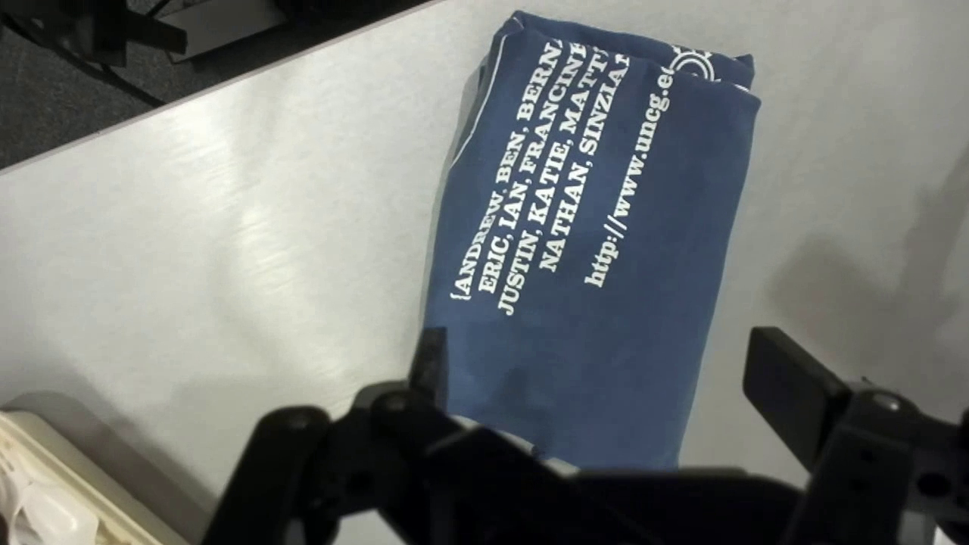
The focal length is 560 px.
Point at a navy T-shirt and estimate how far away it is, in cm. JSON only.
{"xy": [596, 175], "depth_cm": 31.3}
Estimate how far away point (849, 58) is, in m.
0.354
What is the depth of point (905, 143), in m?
0.376
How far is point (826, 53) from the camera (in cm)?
35.1
